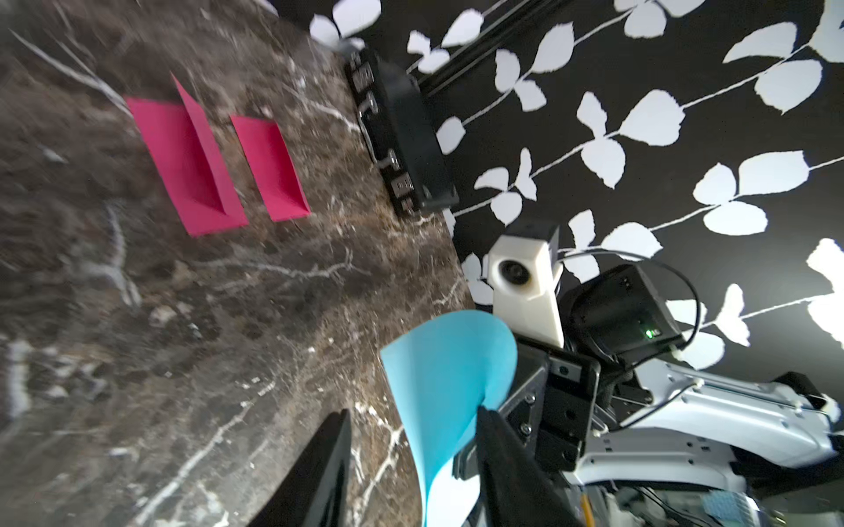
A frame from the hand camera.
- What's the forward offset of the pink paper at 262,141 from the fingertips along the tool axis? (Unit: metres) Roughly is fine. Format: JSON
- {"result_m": 0.30}
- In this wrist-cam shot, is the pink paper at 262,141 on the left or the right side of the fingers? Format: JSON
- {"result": "left"}
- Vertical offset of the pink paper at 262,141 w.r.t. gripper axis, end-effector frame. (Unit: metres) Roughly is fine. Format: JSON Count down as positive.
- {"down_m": -0.04}
